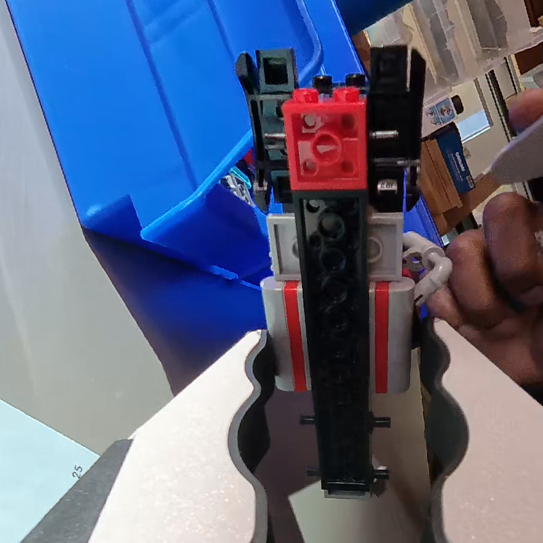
Depth check: which is nearer the camera, the surface at column 34, row 301 or the lego model at column 338, row 302? -> The lego model at column 338, row 302, it seems.
Need depth of the surface at column 19, row 344 from the camera. Answer in cm. -> Approximately 14.5 centimetres.
Depth estimate for the surface at column 50, row 346, please. Answer in cm. -> Around 15.4 centimetres.
Between the surface at column 244, row 171 and the surface at column 346, row 182, which is at greater depth? -> The surface at column 244, row 171 lies farther out.
Can you tell me whether the surface at column 69, row 119 or the surface at column 131, row 423 is closer to the camera? -> The surface at column 131, row 423 is closest.
What's the as-the-crow-flies distance from the lego model at column 338, row 302 to the surface at column 346, row 182? Answer in cm. -> approx 2.7 centimetres
